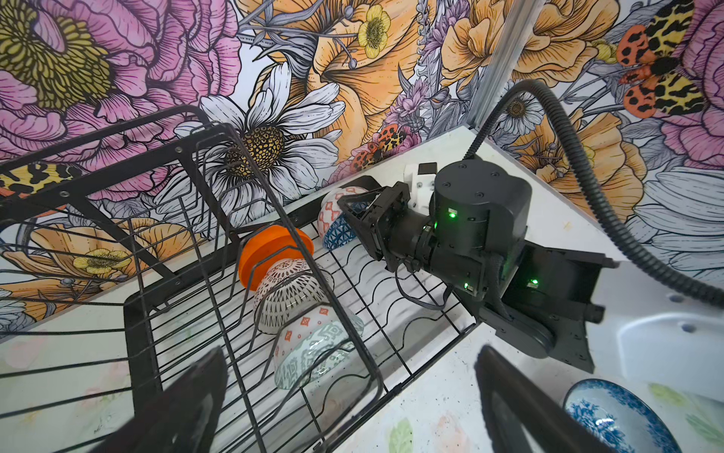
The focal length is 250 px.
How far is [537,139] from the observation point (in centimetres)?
59.3

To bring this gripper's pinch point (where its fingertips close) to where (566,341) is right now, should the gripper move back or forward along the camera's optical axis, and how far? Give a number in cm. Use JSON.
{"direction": "forward", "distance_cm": 9.3}

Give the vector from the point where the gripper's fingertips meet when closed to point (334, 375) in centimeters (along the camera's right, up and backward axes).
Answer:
(-2.4, -14.8, -24.9)

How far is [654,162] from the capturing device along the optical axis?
1.457 ft

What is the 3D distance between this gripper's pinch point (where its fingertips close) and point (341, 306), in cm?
6.1

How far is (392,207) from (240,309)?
28.9cm

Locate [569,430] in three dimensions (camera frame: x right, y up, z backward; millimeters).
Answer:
(52, -47, -61)

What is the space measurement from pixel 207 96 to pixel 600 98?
664mm

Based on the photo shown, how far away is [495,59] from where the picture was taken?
57.5 cm

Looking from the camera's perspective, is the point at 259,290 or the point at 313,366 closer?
the point at 313,366

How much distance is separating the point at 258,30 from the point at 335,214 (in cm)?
23.7

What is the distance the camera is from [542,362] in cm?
36.2

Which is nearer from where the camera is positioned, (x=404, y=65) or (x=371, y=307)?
(x=371, y=307)

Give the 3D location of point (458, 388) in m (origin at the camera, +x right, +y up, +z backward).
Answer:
(0.143, -0.216, -0.345)

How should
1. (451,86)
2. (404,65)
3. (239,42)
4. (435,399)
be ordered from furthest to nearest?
(451,86)
(404,65)
(435,399)
(239,42)

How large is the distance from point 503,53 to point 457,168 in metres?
0.52

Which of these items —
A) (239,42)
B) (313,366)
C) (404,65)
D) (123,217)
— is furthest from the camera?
(404,65)

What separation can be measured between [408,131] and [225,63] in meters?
0.40

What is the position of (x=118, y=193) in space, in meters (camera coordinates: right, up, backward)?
(-0.322, 0.031, -0.350)

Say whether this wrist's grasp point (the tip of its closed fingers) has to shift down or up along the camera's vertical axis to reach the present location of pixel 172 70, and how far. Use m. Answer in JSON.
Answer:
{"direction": "up", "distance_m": 0.210}

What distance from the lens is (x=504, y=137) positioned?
662mm

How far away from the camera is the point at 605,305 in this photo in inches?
6.74

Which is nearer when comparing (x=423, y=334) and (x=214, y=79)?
(x=214, y=79)

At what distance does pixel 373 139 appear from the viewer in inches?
21.52

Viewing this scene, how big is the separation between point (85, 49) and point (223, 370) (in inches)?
13.15

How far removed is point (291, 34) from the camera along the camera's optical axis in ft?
1.09

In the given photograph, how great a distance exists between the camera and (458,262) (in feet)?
0.78
